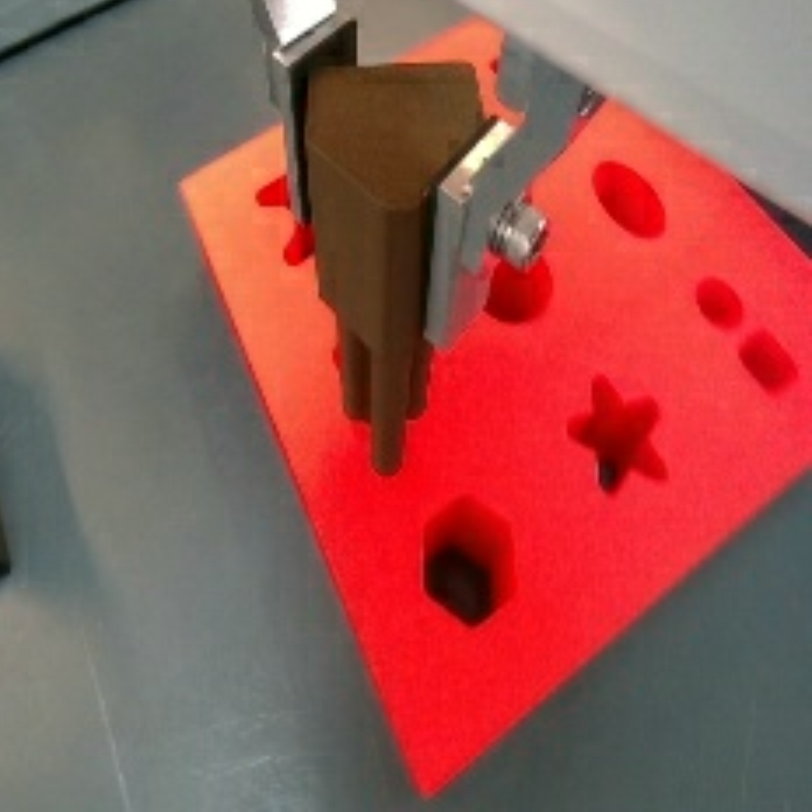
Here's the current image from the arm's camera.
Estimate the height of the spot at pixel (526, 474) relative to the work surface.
Its height is 1.9 inches.
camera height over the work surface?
The camera is at 9.7 inches.
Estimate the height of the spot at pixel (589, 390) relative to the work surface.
Its height is 1.9 inches.
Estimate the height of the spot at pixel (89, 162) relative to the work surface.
It's 0.0 inches up.
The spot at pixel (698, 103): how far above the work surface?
Its height is 7.9 inches.
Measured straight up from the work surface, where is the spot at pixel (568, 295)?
It's 1.9 inches up.
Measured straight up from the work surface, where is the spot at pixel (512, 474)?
Its height is 1.9 inches.
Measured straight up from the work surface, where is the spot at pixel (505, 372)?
It's 1.9 inches up.
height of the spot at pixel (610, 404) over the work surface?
It's 1.7 inches up.
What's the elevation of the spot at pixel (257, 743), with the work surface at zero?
Its height is 0.0 inches.
